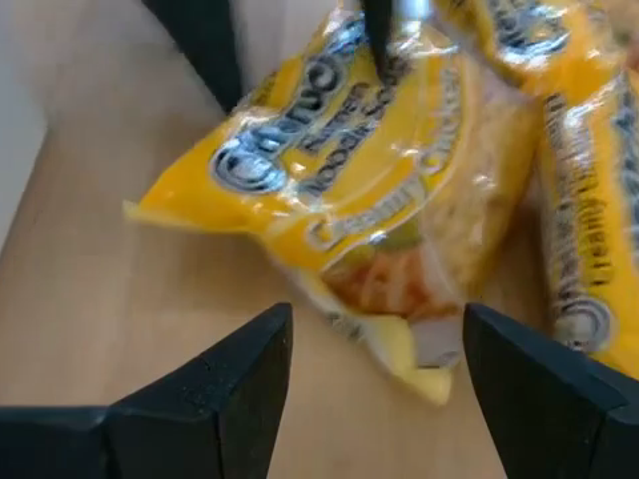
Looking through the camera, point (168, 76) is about 19.9 cm away.
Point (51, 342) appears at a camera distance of 14.1 cm.
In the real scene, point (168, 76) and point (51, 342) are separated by 12.3 cm, point to point.
